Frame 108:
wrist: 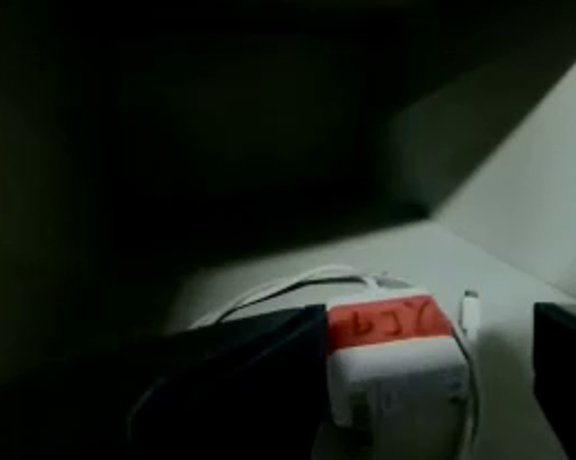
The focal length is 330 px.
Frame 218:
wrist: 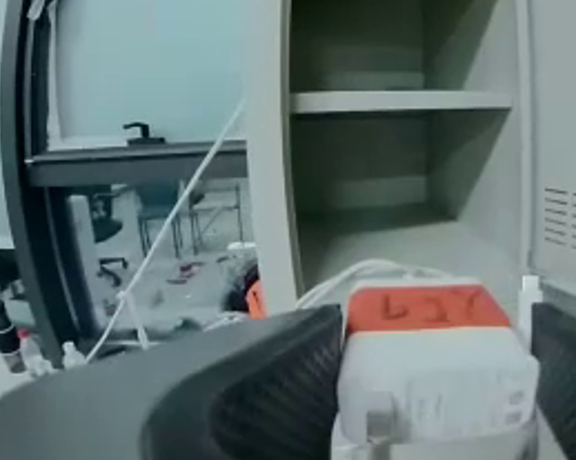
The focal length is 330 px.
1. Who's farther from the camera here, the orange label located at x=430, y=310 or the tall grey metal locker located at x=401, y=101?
the tall grey metal locker
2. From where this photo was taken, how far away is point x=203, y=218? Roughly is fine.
1415 mm
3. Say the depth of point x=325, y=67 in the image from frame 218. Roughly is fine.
644 mm
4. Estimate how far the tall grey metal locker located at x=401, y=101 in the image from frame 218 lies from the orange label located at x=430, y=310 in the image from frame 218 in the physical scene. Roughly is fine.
283 mm
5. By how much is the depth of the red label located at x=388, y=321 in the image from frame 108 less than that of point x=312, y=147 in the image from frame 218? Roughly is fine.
542 mm
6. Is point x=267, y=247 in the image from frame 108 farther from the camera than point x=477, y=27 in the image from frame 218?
no
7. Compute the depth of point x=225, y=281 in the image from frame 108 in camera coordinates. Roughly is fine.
258 mm
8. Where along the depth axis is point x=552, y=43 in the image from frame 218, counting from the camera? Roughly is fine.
217 mm
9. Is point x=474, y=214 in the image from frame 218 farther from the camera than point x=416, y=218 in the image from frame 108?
yes
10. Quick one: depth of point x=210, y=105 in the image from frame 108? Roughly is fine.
387 mm
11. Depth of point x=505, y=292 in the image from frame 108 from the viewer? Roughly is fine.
189 mm
